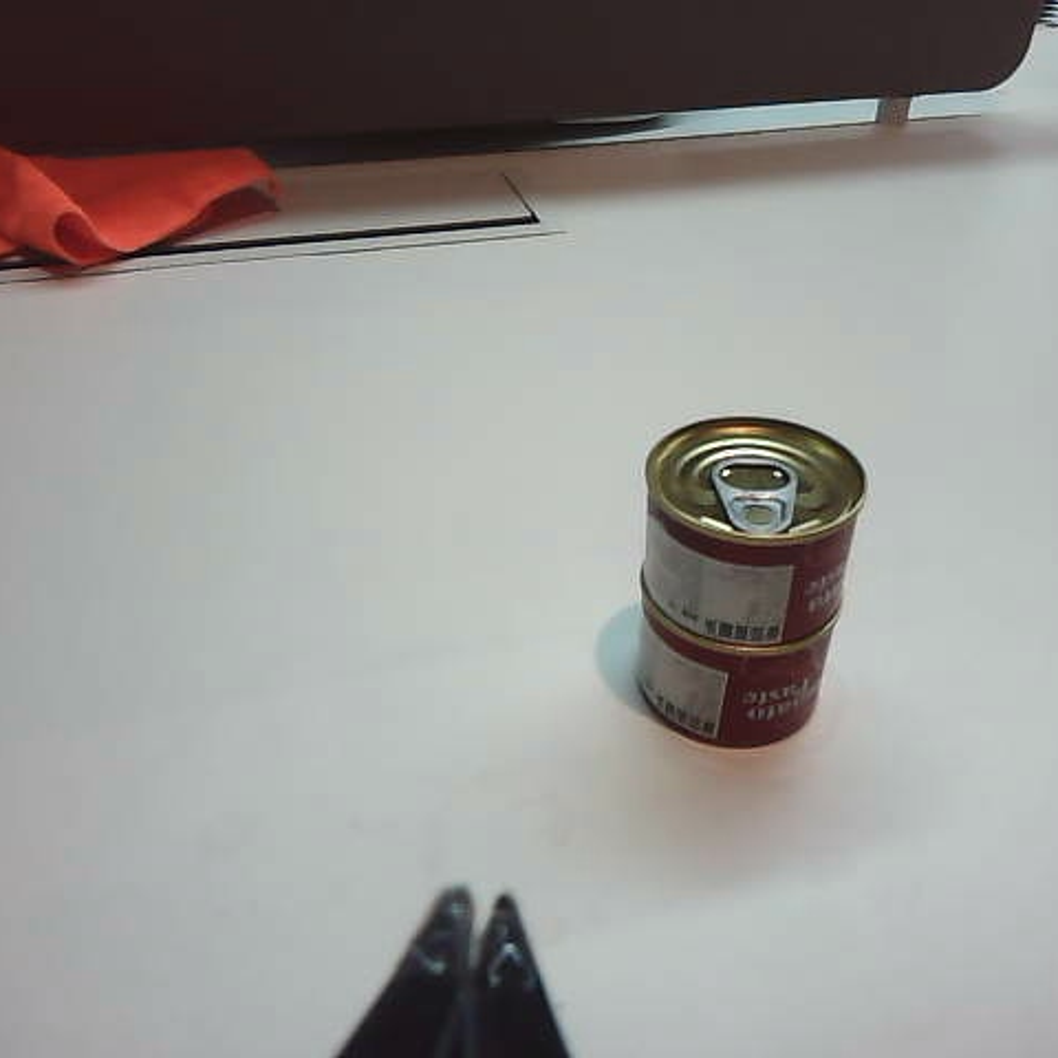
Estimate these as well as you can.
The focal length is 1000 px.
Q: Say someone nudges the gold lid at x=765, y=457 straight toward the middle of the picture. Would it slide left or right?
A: Left
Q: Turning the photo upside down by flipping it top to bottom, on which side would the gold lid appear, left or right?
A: Right
